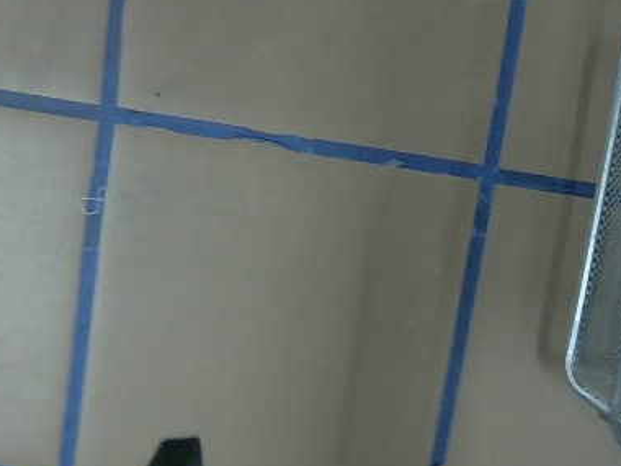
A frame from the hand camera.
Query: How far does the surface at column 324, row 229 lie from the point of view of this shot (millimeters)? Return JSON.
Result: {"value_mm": 483}
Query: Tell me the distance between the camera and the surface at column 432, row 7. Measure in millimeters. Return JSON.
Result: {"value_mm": 453}
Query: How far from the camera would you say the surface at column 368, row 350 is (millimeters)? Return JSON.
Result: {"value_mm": 498}
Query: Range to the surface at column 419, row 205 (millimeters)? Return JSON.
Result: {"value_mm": 478}
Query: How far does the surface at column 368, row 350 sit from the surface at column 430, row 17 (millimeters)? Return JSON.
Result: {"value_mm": 216}
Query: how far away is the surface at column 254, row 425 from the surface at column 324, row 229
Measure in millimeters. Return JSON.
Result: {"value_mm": 138}
